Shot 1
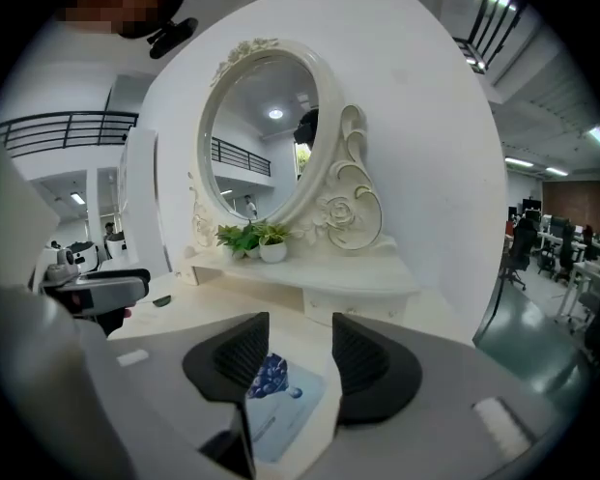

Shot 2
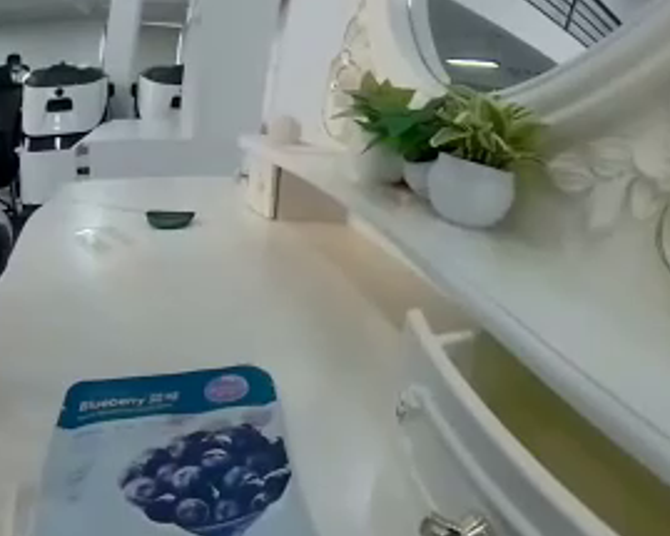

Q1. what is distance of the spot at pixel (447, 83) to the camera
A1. 398 millimeters

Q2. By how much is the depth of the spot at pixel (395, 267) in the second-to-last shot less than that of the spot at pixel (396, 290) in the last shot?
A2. 123 millimeters

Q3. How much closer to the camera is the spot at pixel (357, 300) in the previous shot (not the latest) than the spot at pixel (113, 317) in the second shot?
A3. 80 millimeters

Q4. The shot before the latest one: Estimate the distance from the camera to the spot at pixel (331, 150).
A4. 273 millimeters

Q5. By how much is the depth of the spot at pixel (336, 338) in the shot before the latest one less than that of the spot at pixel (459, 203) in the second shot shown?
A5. 159 millimeters

